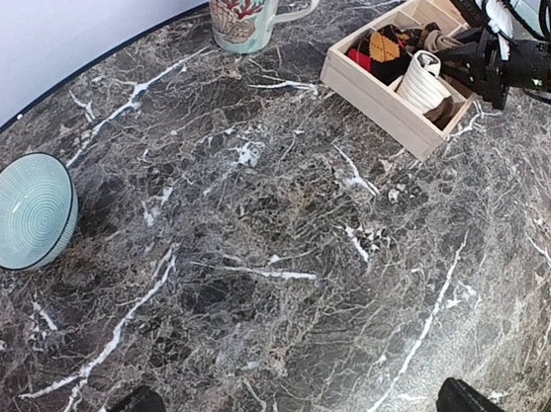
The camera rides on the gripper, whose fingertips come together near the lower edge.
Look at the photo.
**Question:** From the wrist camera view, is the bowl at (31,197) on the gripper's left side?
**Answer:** yes

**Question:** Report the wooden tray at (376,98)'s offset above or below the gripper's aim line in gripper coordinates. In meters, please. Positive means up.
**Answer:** 0.076

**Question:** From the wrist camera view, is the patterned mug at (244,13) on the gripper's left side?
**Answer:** yes

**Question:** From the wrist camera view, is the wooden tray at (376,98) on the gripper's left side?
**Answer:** no

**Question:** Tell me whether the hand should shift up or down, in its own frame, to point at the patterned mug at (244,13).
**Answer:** up

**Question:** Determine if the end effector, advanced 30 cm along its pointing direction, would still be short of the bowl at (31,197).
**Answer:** no

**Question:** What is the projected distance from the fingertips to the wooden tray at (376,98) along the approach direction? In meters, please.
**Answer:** 0.312

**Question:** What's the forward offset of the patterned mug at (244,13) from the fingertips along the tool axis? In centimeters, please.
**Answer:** 32.3

